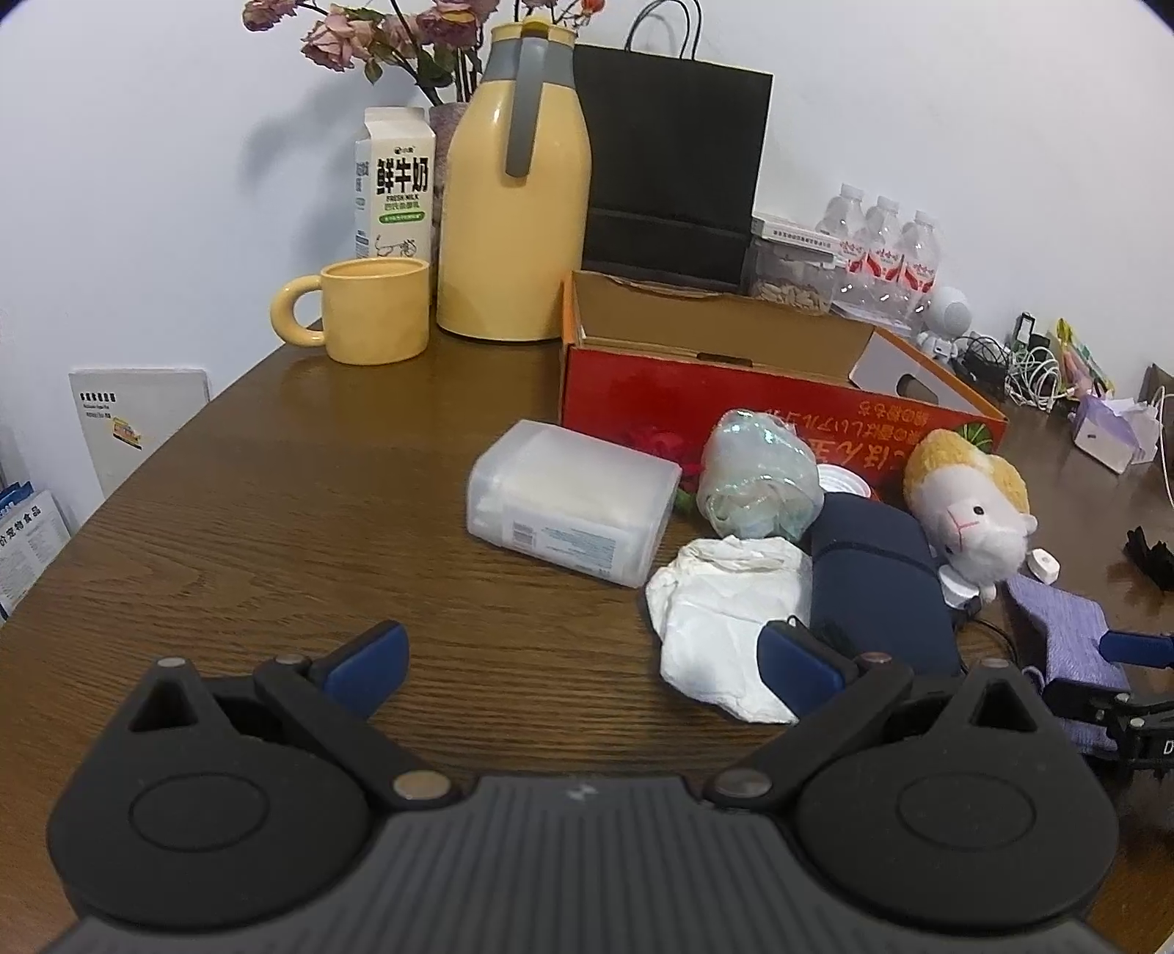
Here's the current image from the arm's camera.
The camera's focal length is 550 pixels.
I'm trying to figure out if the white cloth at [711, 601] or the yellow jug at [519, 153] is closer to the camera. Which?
It's the white cloth.
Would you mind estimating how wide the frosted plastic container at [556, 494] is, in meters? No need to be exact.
Roughly 0.08 meters.
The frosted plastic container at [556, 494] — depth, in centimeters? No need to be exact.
Estimated at 23 centimeters.
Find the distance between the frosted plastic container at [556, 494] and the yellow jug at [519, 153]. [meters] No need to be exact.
Straight line: 0.31 meters.
